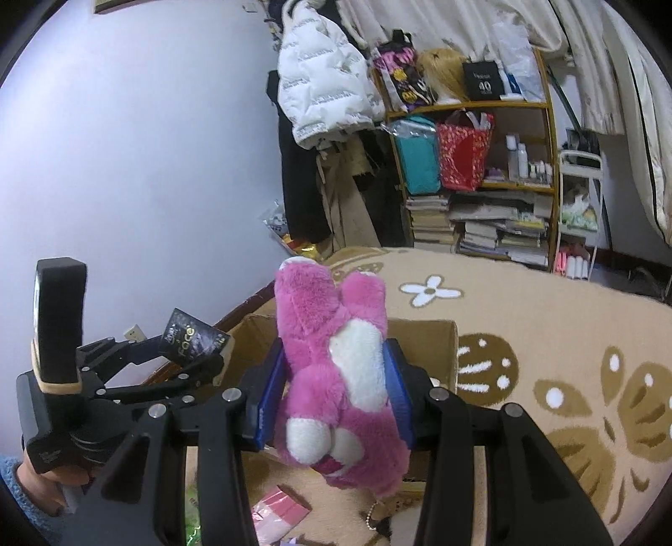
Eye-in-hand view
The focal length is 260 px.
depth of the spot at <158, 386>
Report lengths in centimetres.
12.6 centimetres
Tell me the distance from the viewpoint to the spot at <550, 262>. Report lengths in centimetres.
80.7 centimetres
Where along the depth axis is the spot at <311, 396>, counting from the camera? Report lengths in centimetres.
8.9 centimetres
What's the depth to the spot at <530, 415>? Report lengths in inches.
7.7 inches
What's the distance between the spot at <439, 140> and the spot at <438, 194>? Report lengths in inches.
9.8 inches
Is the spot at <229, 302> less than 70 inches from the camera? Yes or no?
yes
